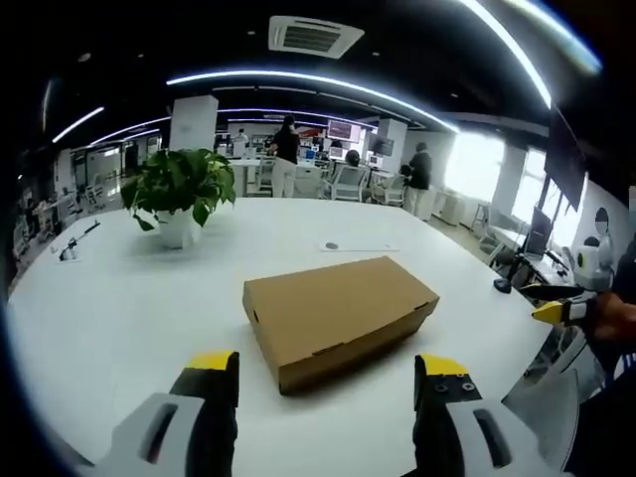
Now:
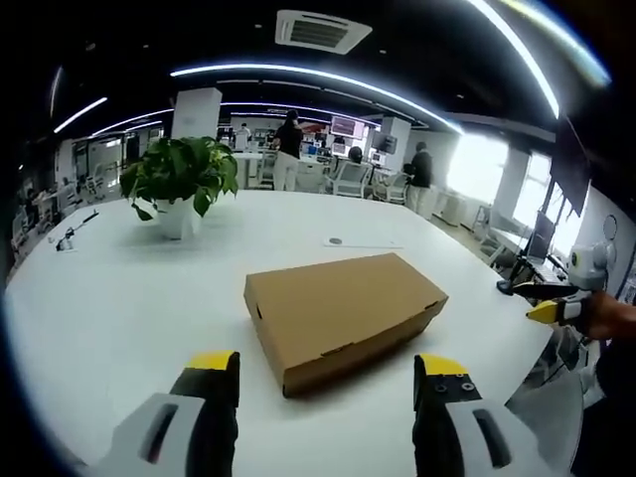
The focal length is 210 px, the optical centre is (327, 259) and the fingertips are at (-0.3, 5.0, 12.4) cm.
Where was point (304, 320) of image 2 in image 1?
[297, 322]
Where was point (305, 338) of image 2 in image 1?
[298, 338]
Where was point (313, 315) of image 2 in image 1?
[306, 317]
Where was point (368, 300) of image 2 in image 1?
[359, 302]
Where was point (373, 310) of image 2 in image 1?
[364, 312]
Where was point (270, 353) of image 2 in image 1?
[267, 353]
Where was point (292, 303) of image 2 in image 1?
[286, 307]
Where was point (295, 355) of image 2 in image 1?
[289, 354]
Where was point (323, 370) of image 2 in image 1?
[317, 368]
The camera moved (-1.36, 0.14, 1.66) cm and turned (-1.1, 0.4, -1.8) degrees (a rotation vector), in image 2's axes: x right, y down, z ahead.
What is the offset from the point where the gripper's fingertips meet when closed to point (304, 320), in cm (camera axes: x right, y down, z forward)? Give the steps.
Same point in image 1: (297, 322)
Lens distortion: small
Without the rotation = (297, 322) rotated by (1.1, -0.4, 1.8) degrees = (294, 317)
Shift in x = 294 − 304 = -10 px
Pixels from centre = 294 − 327 = -33 px
Depth = (focal length × move right − pixels from centre × move ahead) / shift = (210 × (-1.36) − (-33) × 1.66) / (-10) = (-285.6 − (-54.78)) / (-10) = -230.82 / (-10) = 23.1 cm
Right of the camera ≈ -2.7 cm
Down from the camera ≈ 7.0 cm
From the fingertips = (right, down, depth) − fingertips = (-2.7, 7.0, 23.1) − (-0.3, 5.0, 12.4) = (-2.4, 2.0, 10.7) cm
Would closing now pinch that exact spot? no
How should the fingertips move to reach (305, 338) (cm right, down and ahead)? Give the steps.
Same point in image 1: (298, 338)
Lens distortion: too large to triangulate
Depth ≈ 21.2 cm
Right of the camera ≈ -2.4 cm
Down from the camera ≈ 8.5 cm
From the fingertips = (right, down, depth) − fingertips = (-2.4, 8.5, 21.2) − (-0.3, 5.0, 12.4) = (-2.1, 3.5, 8.8) cm
Would closing now pinch that exact spot? no
